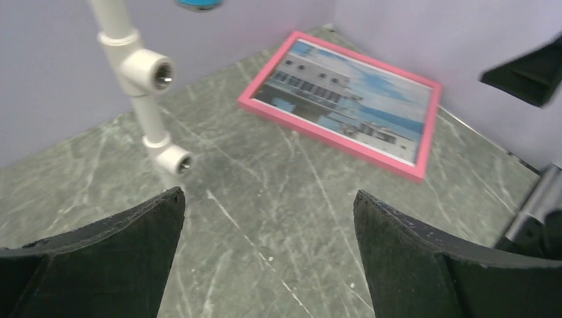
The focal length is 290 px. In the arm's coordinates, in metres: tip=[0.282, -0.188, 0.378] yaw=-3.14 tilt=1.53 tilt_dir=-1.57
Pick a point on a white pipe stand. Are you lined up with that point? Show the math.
White pipe stand: at (143, 69)
Spot straight below the gripper: (254, 312)
Gap right in the image ~ -0.119 m
Gap up in the image ~ 0.148 m
Image right, in the arm's axes = (cos(yaw), sin(yaw)) = (cos(-3.14), sin(-3.14)) = (-1.000, -0.002)
Image up, in the arm's axes = (-sin(yaw), cos(yaw)) = (0.002, -1.000)
Move = gap right * image right + gap up * image up = -0.119 * (-1.000, -0.002) + 0.148 * (0.002, -1.000) = (0.119, -0.148) m
Target = tip + move = (0.282, -0.188) + (0.119, -0.148) = (0.401, -0.336) m
Length of the move = sqrt(0.119**2 + (-0.148)**2) = 0.190 m
Lined up (within 0.02 m)? 0.190 >= 0.02, so no
